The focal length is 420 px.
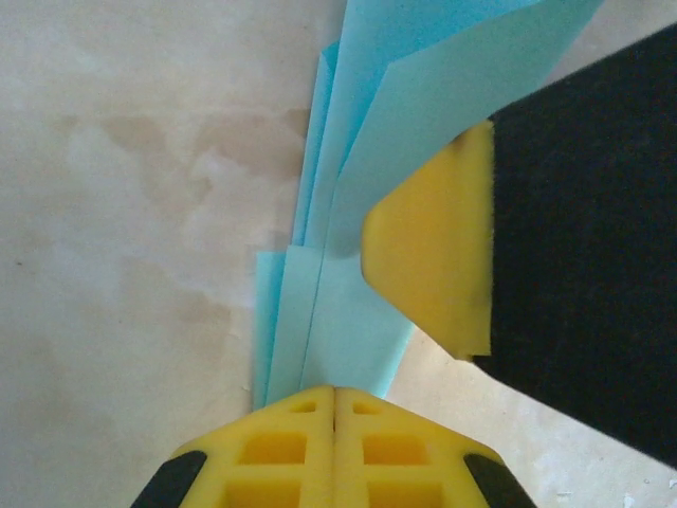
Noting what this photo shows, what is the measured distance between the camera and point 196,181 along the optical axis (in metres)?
0.082

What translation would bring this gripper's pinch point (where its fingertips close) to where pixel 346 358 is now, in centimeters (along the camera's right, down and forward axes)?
(0.3, -1.1, 0.4)

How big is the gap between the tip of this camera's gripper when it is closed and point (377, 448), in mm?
23

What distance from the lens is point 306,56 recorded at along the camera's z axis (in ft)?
0.310

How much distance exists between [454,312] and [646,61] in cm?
3.7

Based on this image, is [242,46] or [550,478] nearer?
[242,46]

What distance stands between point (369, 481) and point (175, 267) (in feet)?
0.169

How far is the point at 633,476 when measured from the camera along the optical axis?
6.54 inches

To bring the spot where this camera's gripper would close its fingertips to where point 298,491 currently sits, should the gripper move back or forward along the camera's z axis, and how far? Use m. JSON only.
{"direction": "back", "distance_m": 0.036}

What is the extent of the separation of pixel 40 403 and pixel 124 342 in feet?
0.052

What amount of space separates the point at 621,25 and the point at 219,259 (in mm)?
185

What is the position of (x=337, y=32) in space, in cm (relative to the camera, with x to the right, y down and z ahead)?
(0.2, -5.4, 9.9)

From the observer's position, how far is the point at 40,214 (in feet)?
0.229

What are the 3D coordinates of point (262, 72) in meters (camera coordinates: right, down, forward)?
(-0.015, -0.040, 0.089)

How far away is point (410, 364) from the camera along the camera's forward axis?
0.109 meters

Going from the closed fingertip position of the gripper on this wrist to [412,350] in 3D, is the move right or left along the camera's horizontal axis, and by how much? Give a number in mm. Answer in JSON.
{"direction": "right", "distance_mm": 20}

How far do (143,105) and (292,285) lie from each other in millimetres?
46

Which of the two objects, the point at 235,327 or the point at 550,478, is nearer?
the point at 235,327

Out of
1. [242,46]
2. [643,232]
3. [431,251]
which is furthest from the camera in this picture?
[242,46]

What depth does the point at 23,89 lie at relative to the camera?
6.9 centimetres

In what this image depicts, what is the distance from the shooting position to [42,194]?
0.070m

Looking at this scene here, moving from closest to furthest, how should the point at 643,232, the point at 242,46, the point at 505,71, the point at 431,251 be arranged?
the point at 643,232 → the point at 431,251 → the point at 242,46 → the point at 505,71

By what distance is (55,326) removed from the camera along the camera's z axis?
2.78 inches

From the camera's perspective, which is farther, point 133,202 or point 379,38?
point 379,38

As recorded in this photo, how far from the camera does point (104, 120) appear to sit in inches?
2.93

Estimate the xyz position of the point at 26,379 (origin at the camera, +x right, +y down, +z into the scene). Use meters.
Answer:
(-0.051, 0.020, 0.068)

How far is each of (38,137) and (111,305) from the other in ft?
0.102
